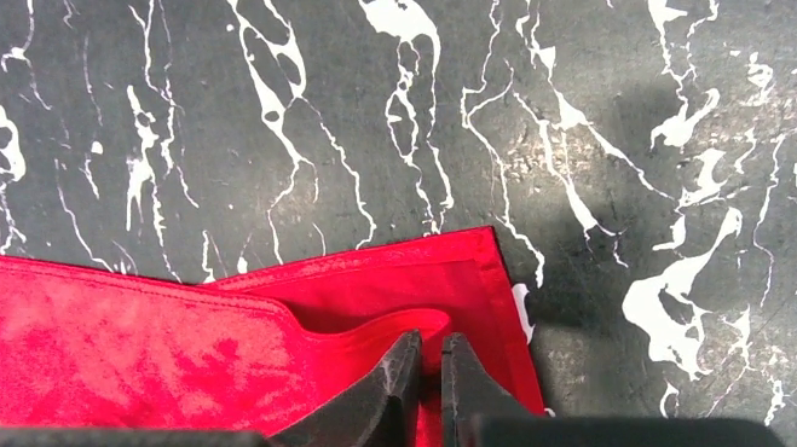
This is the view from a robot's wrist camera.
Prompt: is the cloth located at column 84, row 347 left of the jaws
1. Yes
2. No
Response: 1. Yes

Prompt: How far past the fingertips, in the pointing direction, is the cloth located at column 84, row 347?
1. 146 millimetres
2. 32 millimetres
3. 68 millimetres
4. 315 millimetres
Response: 3. 68 millimetres

